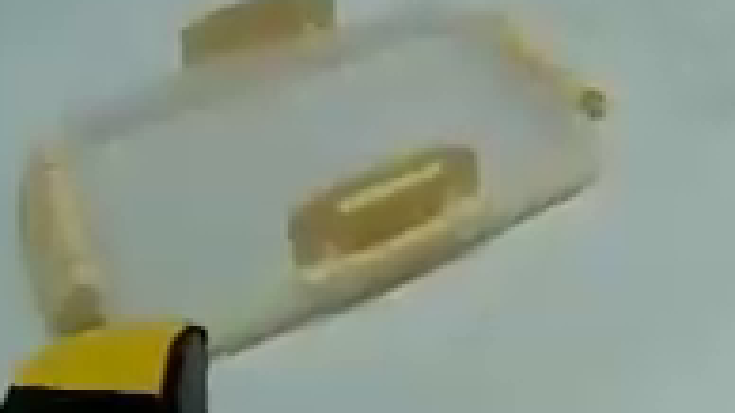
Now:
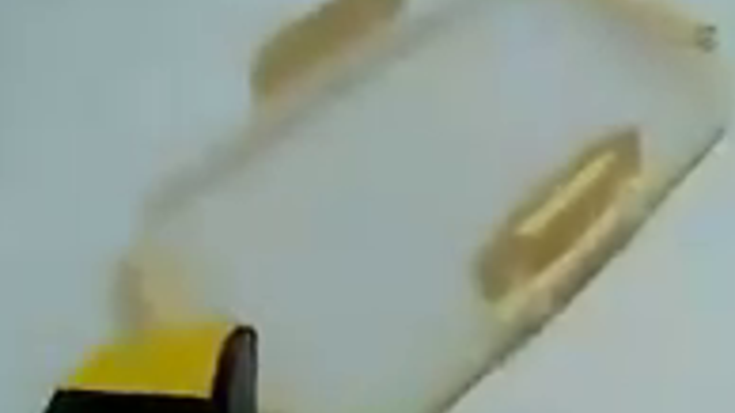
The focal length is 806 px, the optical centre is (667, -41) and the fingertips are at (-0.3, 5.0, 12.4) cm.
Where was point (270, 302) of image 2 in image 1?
[138, 231]
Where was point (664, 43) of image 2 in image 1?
[555, 100]
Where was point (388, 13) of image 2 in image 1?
[318, 22]
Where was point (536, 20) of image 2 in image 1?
[446, 56]
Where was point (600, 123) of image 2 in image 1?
[438, 137]
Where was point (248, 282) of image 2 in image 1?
[127, 205]
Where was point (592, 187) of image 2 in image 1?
[418, 188]
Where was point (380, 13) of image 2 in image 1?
[311, 20]
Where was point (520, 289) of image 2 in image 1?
[333, 261]
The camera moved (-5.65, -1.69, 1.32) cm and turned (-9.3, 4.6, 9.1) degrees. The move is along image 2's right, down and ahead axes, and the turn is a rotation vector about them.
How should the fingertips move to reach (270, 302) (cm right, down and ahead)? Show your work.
Match in image 1: (138, 231)
Lens distortion: too large to triangulate
Estimated depth ≈ 17.9 cm
Right of the camera ≈ -10.4 cm
Down from the camera ≈ 9.0 cm
From the fingertips = (right, down, depth) - fingertips = (-10.4, 9.0, 17.9) - (-0.3, 5.0, 12.4) = (-10.1, 4.0, 5.5) cm
Would the fingertips close on that exact spot? no
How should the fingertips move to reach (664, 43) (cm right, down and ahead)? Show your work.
Match in image 1: (555, 100)
Lens distortion: small
Corrected for the turn = (555, 100) rotated by (9.3, -4.6, -9.1) degrees = (504, -10)
Parallax in x = 504 - 664 = -160 px
Pixels from centre = 504 - 667 = -163 px
Depth = (focal length × move right - pixels from centre × move ahead) / parallax = (806 × (-5.65) - (-163) × 1.32) / (-160) = (-4553.9 - (-215.16)) / (-160) = -4338.74 / (-160) = 27.1 cm
Right of the camera = (x - centre x) × depth / focal length = (664 - 667) × 27.1 / 806 = -0.1 cm
Down from the camera = (y - centre y) × depth / focal length = (43 - (-41)) × 27.1 / 806 = 2.8 cm
From the fingertips = (right, down, depth) - fingertips = (-0.1, 2.8, 27.1) - (-0.3, 5.0, 12.4) = (0.2, -2.2, 14.7) cm
Would the fingertips close on that exact spot? no
